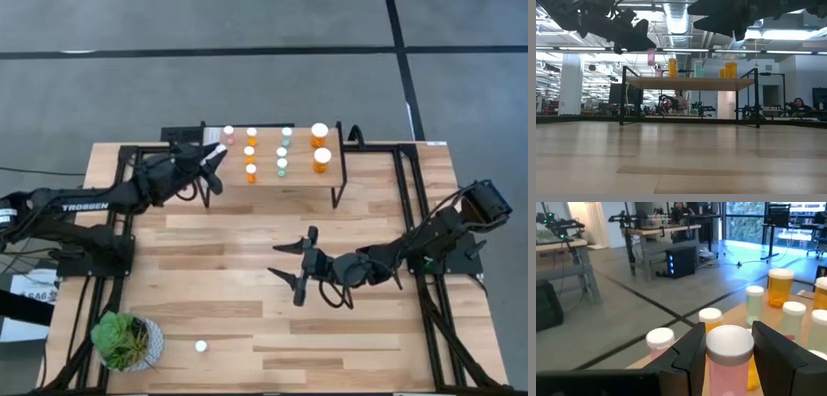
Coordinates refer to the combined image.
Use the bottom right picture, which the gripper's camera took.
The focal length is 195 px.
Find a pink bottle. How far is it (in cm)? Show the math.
Location: (728, 362)
Opposite edges: (708, 363), (748, 363)
Size in pixels = 748 - 708 = 40 px
Actual size ~ 2.1 cm
Distance from the camera = focal length * actual size / size in pixels = 195 * 2.1 / 40 = 10.2 cm
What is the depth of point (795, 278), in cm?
312.1
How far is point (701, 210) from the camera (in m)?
3.83
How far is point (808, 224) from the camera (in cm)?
379.5
